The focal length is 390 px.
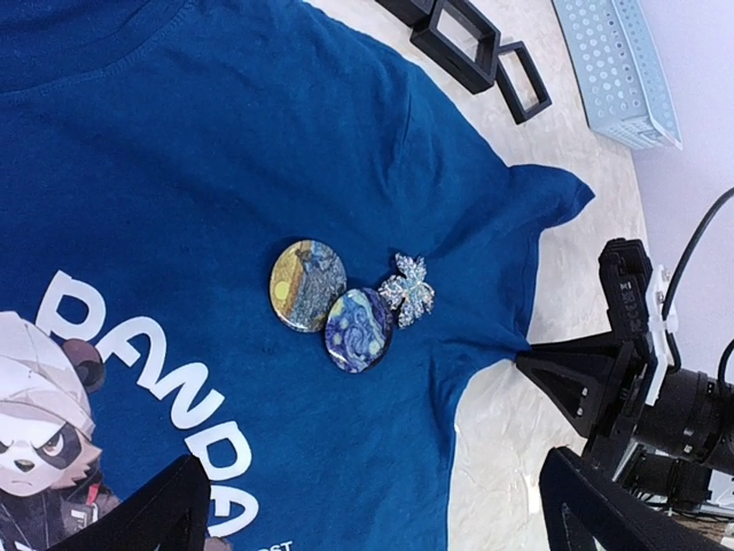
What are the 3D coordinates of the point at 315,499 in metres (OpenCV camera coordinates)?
(-0.026, 0.120, 0.188)

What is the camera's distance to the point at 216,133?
172 millimetres

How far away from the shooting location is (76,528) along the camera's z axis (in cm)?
11.9

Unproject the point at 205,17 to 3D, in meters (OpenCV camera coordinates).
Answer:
(-0.081, -0.130, 0.165)

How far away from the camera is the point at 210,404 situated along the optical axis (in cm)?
16.3

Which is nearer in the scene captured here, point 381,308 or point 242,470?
point 242,470

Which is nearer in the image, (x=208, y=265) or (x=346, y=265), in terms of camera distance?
(x=208, y=265)

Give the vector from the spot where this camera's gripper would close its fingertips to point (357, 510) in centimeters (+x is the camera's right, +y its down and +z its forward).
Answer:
(-0.5, 8.3, 10.9)

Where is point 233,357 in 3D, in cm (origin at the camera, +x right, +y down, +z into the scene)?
(-5.9, 3.8, 17.2)

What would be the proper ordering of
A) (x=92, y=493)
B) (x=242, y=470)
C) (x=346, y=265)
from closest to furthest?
(x=92, y=493) → (x=242, y=470) → (x=346, y=265)

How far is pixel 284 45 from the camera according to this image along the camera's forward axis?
0.622 feet

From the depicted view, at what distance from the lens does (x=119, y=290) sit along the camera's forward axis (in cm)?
14.5

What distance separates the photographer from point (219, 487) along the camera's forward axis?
0.160 meters

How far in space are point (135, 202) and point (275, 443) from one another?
0.420ft

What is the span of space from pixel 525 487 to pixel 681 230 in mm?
504

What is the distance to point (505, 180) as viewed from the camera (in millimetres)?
279

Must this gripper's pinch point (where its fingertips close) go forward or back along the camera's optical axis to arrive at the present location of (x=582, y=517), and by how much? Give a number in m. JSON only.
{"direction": "back", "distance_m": 0.020}

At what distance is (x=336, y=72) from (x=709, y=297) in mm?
666

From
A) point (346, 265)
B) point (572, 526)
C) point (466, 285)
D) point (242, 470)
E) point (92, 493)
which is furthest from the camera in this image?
point (466, 285)

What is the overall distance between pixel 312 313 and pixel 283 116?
0.331ft

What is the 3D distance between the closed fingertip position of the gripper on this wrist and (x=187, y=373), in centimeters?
10.2

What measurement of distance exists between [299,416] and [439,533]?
5.73 inches

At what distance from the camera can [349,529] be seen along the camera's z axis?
0.197 meters

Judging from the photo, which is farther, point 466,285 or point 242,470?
point 466,285

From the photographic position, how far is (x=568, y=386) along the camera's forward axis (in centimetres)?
25.6

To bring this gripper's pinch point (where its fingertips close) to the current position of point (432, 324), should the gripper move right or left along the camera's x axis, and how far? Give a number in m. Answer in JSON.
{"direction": "right", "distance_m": 0.040}

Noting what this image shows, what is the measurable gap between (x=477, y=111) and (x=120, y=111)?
24.3 cm
